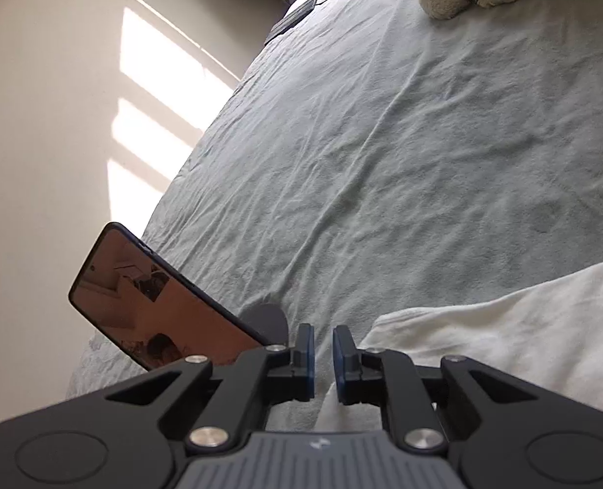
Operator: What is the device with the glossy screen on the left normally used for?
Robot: It is normally used for calling, messaging and running apps.
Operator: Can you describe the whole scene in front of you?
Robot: A wrinkled grey sheet covers most of the view, with a piece of white cloth lying near my dark gripper. A phone is propped up on the left, and part of something fuzzy and beige shows at the top edge. Sunlight falls in bright patches on the pale wall.
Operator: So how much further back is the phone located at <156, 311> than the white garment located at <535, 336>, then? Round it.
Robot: Close to 4 in.
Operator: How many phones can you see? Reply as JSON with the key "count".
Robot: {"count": 1}
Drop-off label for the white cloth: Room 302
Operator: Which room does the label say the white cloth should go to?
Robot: Room 302
